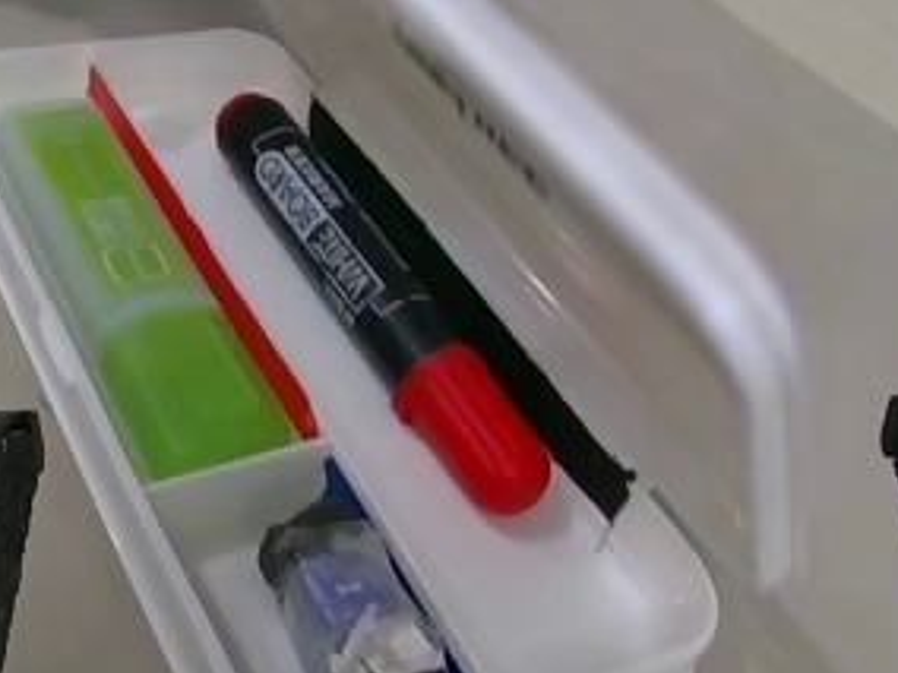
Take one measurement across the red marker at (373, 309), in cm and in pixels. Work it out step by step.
True size ≈ 1.8 cm
Opposite edges: (348, 330), (413, 279)
Size in the image = √((413 − 348)² + (330 − 279)²) = 83 px
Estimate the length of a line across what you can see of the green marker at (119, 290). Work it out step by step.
True size ≈ 2.9 cm
Opposite edges: (67, 317), (188, 257)
Size in the image = √((188 − 67)² + (317 − 257)²) = 135 px
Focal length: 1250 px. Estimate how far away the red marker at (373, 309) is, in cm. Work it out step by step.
Distance from the camera = focal length × true size ÷ size in the image = 1250 × 1.8 ÷ 83 = 27.1 cm
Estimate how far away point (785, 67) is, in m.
0.426
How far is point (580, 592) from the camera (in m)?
0.245
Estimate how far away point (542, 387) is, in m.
0.265
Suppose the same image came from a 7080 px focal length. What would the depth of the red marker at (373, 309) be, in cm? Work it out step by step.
Distance from the camera = focal length × true size ÷ size in the image = 7080 × 1.8 ÷ 83 = 153.5 cm
